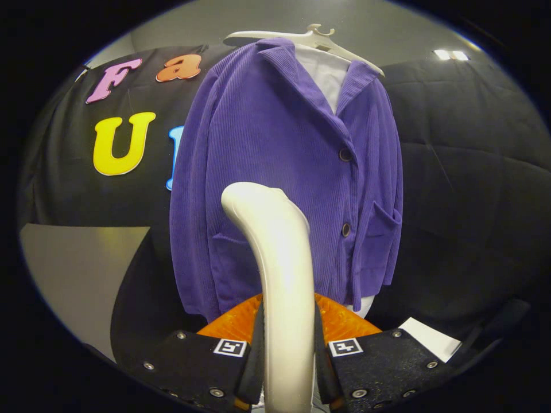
What's the as-the-crow-flies distance from the purple corduroy jacket seen at (283, 172) to the surface at (319, 265) in cm? A rough figure will do. Digits only. 17
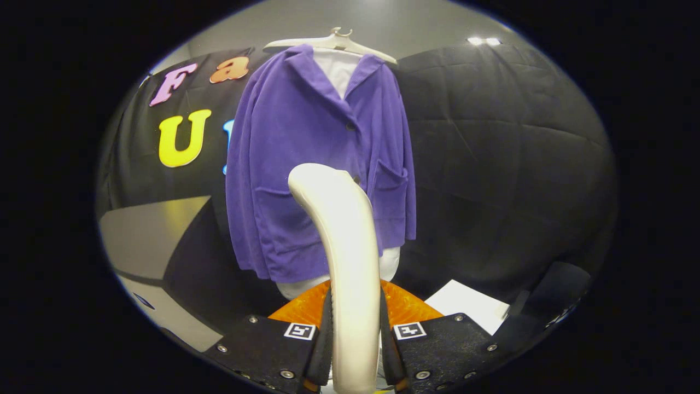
What's the as-the-crow-flies distance from the garment steamer seen at (344, 246) to the purple jacket seen at (310, 128) in cm? A rough figure will do. Digits only. 28
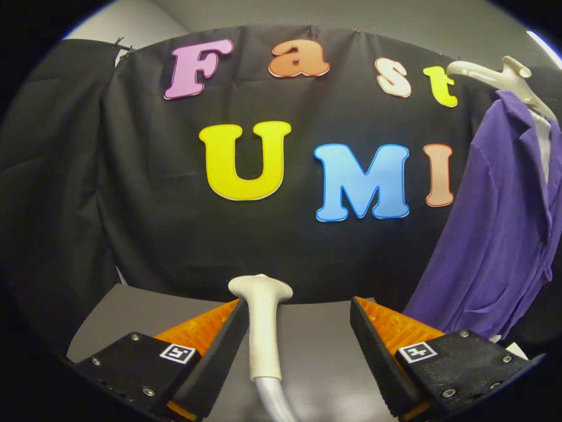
What's the as-the-crow-flies distance from the white garment steamer seen at (263, 334) to the black cloth wall seen at (147, 228) in cm? A rough figure will do. Digits only. 69
